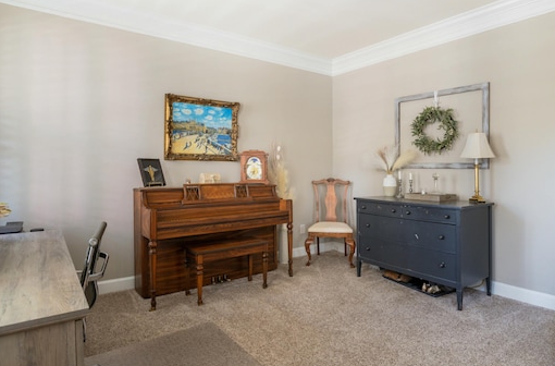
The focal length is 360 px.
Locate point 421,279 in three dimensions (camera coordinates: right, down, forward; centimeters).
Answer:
(142, 95, 347)

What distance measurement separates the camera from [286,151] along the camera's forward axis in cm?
466

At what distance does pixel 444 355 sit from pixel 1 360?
90.2 inches

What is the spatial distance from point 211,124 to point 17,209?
1926 mm

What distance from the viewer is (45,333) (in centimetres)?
112

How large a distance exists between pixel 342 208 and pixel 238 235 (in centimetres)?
168

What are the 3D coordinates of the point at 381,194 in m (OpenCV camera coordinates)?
(1.30, 0.14, 4.43)

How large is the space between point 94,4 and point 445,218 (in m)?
3.66

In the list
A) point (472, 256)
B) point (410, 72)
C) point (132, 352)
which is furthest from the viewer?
point (410, 72)

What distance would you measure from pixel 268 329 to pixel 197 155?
2.04 metres

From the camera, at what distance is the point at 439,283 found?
3148mm

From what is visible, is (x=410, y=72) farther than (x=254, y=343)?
Yes

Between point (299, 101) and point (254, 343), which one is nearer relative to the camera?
point (254, 343)

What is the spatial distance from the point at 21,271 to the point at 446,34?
4.03 metres

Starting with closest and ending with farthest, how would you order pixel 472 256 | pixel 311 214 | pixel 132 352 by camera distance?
pixel 132 352
pixel 472 256
pixel 311 214

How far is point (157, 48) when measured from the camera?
3.73 meters

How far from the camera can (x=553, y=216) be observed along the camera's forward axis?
2941 mm

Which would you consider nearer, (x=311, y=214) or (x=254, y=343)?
(x=254, y=343)

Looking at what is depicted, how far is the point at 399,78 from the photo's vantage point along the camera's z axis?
4.19 metres

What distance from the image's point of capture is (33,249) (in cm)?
210

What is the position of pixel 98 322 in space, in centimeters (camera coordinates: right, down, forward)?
(-138, 108, 282)

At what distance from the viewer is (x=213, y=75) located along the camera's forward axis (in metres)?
4.08

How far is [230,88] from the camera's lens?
420 centimetres
